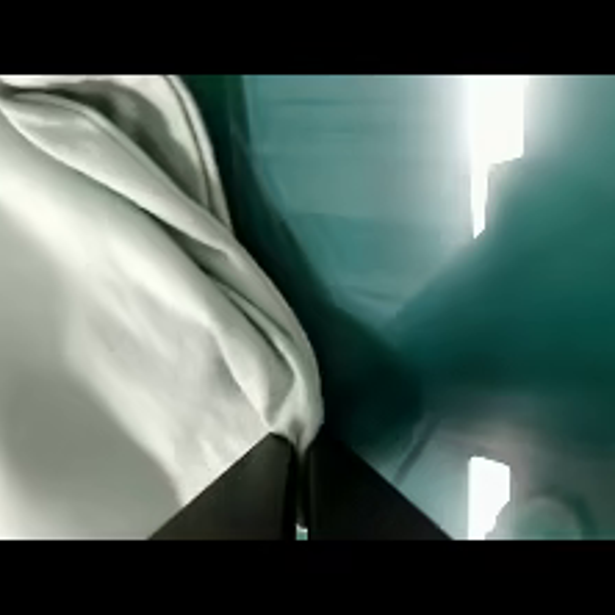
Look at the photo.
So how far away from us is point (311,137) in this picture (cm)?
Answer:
It's about 13.0 cm away.
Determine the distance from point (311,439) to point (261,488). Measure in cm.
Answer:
That's roughly 2.9 cm.
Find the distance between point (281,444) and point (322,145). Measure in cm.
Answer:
They're about 6.6 cm apart.
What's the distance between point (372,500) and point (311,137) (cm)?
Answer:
Around 7.2 cm.
